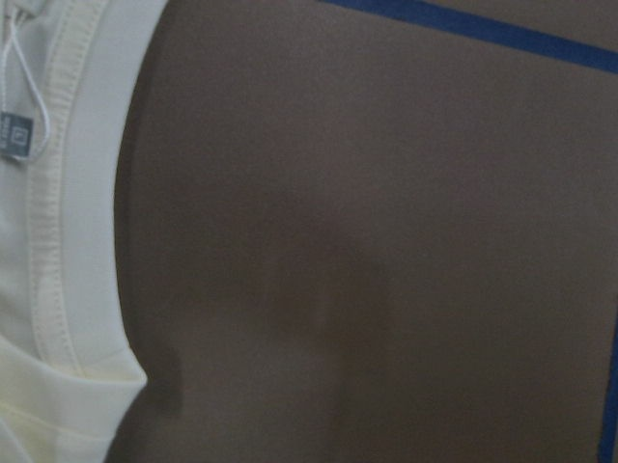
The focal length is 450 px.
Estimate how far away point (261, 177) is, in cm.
17.3
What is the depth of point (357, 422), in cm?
18.8
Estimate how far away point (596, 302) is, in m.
0.216
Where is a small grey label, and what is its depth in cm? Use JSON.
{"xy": [15, 127], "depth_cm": 14.9}
